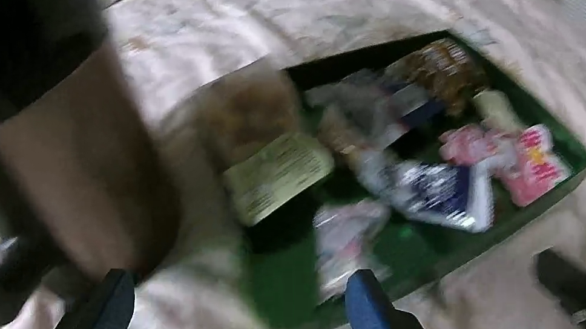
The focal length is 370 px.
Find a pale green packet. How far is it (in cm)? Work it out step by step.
Pixel: (293, 161)
Edges: (232, 202), (320, 143)
Apparent size = sqrt((320 - 232)^2 + (202 - 143)^2) = 106 px
True size: about 6.9 cm
Depth = focal length * true size / apparent size = 370 * 6.9 / 106 = 24.1 cm
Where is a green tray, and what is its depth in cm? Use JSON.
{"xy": [290, 303], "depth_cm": 21.6}
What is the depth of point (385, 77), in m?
0.290
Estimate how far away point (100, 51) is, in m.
0.167
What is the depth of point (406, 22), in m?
0.419
